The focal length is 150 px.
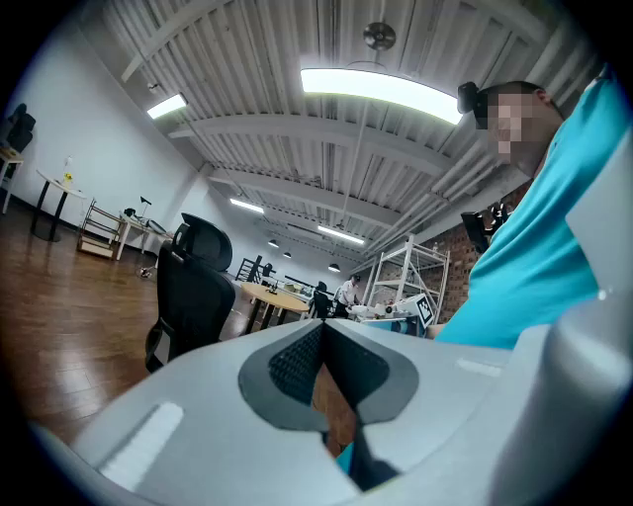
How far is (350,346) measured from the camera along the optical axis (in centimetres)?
8.1

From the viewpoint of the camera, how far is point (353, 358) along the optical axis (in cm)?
7.7

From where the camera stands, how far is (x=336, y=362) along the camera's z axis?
0.300 feet

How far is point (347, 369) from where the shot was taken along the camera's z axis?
0.268 ft
